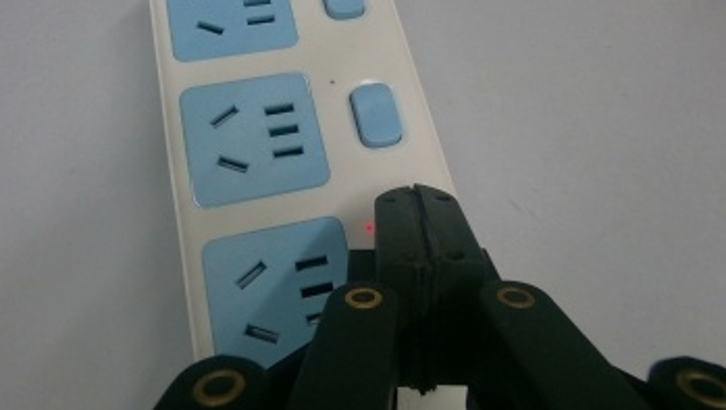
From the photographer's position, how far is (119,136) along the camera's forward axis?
147 mm

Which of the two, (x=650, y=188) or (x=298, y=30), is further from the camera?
(x=650, y=188)

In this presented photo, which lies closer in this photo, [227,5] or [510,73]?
[227,5]

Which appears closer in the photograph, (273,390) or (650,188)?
(273,390)

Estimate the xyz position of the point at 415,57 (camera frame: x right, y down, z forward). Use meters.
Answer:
(0.019, -0.055, 0.166)

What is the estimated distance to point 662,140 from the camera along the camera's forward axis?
0.165 m

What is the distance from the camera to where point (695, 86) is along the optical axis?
6.84 inches

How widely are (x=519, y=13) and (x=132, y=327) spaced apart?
17.6 cm

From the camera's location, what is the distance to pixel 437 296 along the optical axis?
0.077 m

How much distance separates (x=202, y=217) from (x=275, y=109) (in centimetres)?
3.5

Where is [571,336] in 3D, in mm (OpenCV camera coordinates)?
(29, 18, 63)

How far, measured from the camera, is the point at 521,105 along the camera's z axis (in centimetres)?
16.4

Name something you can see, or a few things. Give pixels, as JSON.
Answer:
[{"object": "tiny red light", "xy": [371, 227]}]

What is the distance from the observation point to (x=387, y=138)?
12.3 centimetres

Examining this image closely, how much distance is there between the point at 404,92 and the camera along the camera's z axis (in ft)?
0.426

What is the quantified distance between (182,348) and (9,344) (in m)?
0.047

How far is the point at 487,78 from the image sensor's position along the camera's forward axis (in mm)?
167
